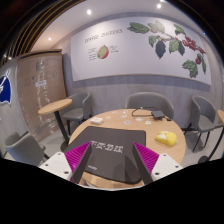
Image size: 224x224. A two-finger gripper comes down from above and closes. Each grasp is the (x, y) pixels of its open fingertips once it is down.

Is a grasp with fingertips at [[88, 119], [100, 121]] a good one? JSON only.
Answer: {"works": false, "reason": "finger_hits_object"}

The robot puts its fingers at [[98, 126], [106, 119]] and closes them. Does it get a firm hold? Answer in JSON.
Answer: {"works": false, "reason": "slips"}

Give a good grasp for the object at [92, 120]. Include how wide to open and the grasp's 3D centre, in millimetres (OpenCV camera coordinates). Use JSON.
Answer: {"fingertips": [[89, 121], [101, 124]], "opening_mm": 86, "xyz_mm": [-95, 62, 482]}

